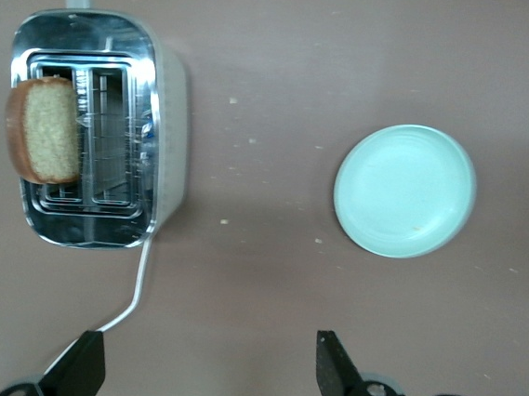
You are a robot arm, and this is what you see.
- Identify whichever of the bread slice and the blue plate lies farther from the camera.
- The blue plate
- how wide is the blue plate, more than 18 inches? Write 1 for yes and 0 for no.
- 0
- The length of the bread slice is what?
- Approx. 3.9 inches
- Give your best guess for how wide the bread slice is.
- Approx. 2.7 inches
